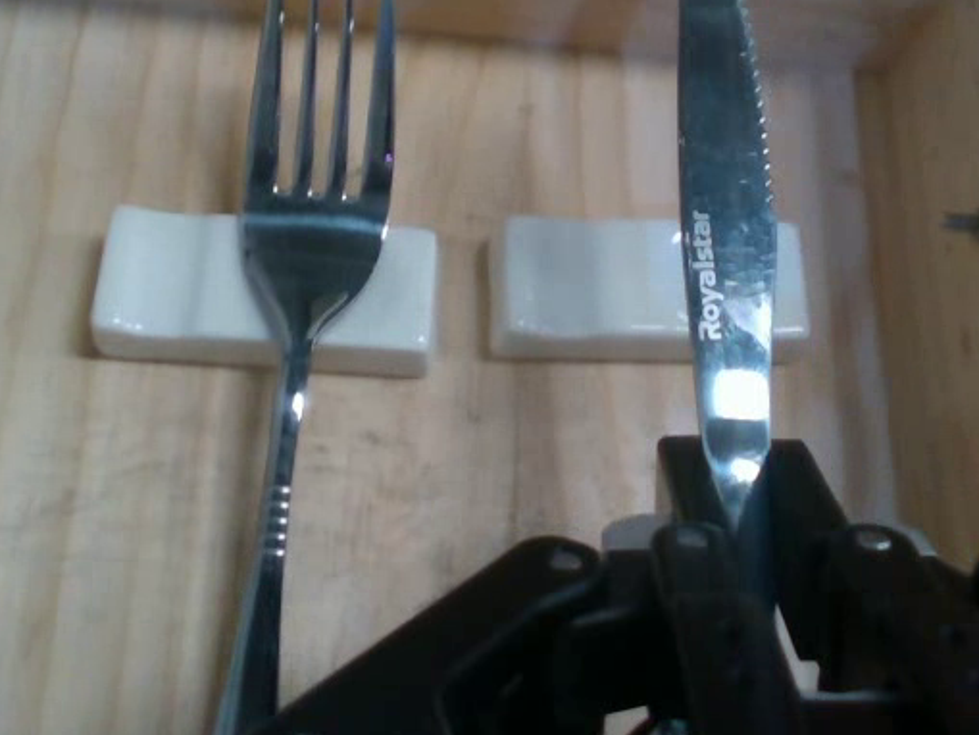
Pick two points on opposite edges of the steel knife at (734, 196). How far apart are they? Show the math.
Real size ~ 1.4 cm
Edge pixels: (682, 199), (772, 195)
Size in the image = sqrt((772 - 682)**2 + (199 - 195)**2) = 90 px
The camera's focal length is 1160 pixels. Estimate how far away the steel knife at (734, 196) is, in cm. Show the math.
Distance from the camera = focal length * real size / size in the image = 1160 * 1.4 / 90 = 18.0 cm
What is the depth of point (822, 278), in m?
0.293
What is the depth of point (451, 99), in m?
0.300
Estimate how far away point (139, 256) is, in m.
0.256
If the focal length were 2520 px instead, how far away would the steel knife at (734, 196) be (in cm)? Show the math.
Distance from the camera = focal length * real size / size in the image = 2520 * 1.4 / 90 = 39.2 cm
